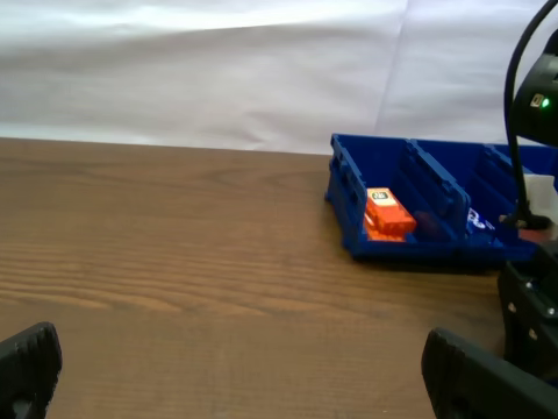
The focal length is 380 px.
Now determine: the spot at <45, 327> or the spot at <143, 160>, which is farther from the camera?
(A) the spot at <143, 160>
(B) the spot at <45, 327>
A
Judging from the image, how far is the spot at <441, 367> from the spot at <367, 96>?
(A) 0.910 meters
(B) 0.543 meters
B
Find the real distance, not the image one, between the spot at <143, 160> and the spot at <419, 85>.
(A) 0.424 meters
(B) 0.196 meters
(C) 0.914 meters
A
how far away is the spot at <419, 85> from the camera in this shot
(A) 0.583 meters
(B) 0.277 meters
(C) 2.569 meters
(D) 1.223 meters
A
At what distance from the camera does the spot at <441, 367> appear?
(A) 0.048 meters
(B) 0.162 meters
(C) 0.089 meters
C
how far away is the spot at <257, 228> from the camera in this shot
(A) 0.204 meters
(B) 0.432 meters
B
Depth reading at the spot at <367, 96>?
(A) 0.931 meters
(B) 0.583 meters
B
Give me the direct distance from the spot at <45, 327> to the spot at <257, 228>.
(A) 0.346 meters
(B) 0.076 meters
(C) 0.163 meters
A
